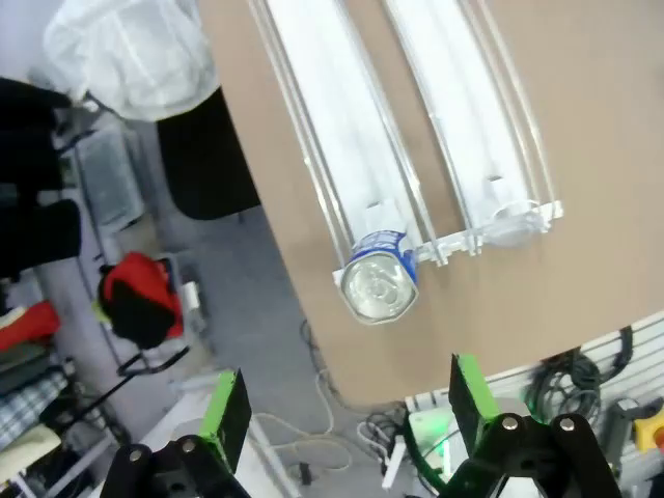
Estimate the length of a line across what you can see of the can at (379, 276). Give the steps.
Physical size ≈ 5.2 cm
Endpoints: (341, 280), (416, 274)
Size in the image = √((416 − 341)² + (280 − 274)²) = 75 px
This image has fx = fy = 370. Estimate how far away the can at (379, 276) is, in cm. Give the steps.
Distance = focal length × physical size ÷ size in the image = 370 × 5.2 ÷ 75 = 25.7 cm
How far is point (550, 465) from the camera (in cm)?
8.2
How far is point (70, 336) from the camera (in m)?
1.768
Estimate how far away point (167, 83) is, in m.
0.673
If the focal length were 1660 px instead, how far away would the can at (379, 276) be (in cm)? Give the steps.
Distance = focal length × physical size ÷ size in the image = 1660 × 5.2 ÷ 75 = 115.1 cm
